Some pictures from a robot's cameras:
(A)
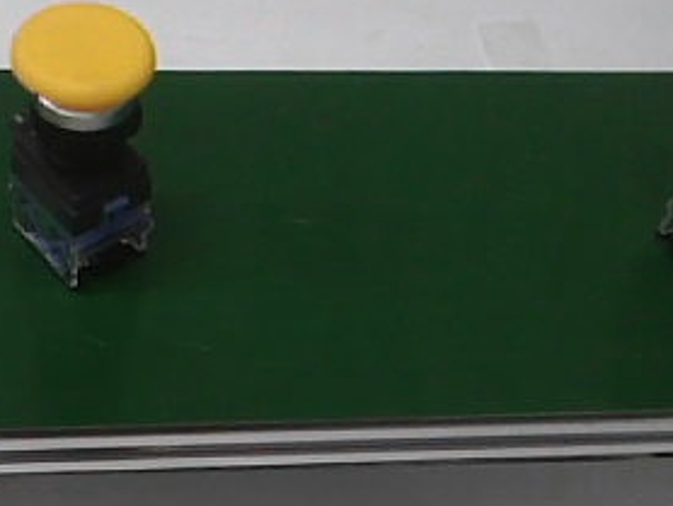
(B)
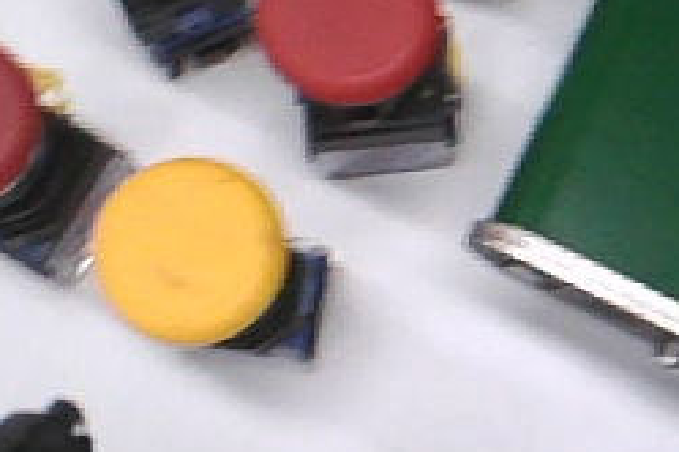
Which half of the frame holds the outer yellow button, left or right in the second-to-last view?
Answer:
Left.
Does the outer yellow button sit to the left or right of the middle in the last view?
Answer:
Left.
